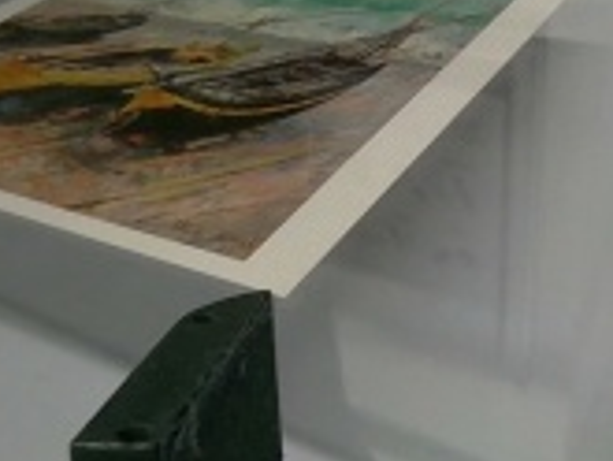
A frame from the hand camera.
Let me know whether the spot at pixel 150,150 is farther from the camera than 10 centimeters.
yep
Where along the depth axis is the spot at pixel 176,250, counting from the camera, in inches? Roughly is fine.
6 inches
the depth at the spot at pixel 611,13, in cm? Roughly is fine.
23 centimeters
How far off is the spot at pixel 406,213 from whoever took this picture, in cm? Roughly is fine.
21 centimeters
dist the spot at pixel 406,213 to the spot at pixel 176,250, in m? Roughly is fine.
0.07 meters
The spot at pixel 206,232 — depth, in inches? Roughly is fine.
6 inches
